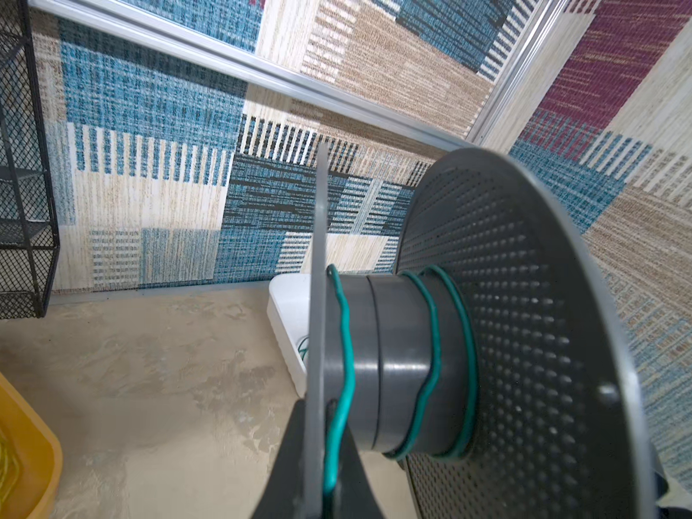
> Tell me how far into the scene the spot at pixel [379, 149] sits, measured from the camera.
63 cm
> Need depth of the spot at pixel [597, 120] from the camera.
58 cm
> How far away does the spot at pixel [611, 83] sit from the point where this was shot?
56 cm
